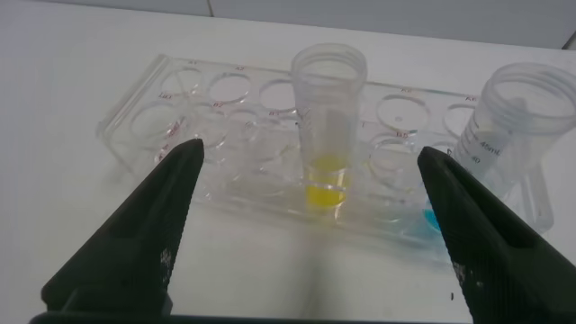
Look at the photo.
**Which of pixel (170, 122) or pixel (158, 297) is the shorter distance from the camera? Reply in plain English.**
That's pixel (158, 297).

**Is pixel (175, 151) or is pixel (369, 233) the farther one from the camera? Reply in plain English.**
I think pixel (369, 233).

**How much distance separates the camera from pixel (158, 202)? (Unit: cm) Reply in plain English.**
The depth is 8.5 centimeters.

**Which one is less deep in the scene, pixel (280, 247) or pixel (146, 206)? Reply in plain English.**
I'd say pixel (146, 206).

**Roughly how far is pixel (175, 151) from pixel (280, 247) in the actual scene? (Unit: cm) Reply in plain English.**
I get 12.0 centimeters.

